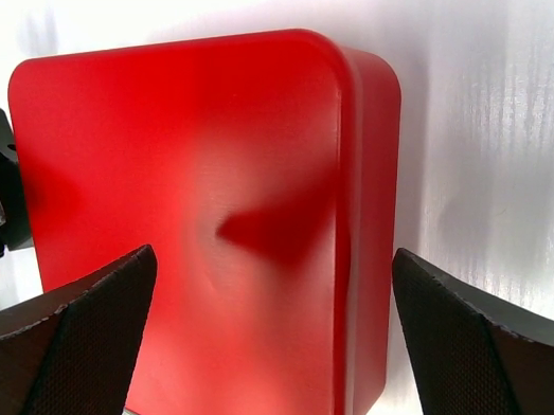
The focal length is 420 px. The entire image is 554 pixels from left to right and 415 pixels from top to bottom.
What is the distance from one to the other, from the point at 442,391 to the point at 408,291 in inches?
1.32

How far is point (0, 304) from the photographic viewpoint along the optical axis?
1.714 ft

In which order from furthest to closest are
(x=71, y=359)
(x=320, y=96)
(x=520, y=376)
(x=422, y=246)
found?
(x=422, y=246) > (x=320, y=96) > (x=71, y=359) > (x=520, y=376)

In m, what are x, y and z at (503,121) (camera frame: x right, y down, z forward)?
(0.087, -0.033, 0.158)

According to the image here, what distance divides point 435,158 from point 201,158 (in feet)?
0.32

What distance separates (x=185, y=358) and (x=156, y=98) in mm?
113

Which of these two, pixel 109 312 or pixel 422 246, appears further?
pixel 422 246

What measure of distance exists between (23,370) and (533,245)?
17.0 centimetres

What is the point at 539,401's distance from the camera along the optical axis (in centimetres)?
6.4

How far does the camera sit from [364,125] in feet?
0.45

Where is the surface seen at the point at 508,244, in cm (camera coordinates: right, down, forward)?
(9.3, 1.5, 16.5)

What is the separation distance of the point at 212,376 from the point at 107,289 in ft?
0.29

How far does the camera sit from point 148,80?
162 mm

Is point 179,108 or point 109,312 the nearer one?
point 109,312

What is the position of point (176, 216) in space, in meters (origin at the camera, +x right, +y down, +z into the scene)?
(-0.041, 0.004, 0.170)

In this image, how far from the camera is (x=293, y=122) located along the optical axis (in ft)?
0.44

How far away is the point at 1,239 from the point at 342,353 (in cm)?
23.4

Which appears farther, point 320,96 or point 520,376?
point 320,96

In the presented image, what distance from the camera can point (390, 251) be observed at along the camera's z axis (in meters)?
0.19

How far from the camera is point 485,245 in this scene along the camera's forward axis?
170 millimetres

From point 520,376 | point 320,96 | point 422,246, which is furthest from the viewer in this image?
point 422,246

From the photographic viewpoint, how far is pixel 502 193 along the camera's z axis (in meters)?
0.16

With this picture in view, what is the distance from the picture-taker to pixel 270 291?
152 millimetres
